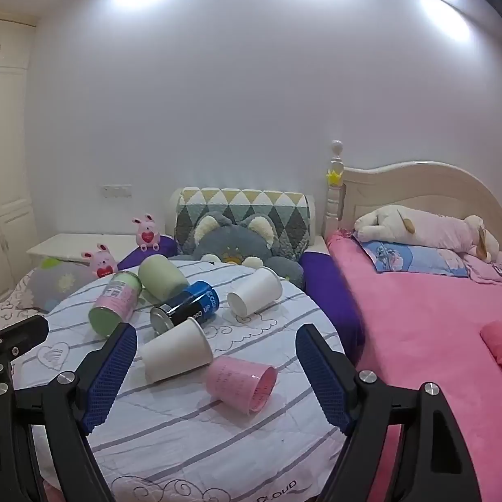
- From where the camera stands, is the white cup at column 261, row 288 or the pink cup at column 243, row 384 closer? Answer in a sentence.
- The pink cup is nearer.
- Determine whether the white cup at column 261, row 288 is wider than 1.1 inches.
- Yes
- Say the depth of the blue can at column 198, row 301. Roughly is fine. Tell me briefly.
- Roughly 15 inches.
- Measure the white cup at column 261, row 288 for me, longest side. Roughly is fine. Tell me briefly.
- 4 inches.
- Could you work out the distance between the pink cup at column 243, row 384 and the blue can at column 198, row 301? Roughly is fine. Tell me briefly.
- Just about 7 inches.
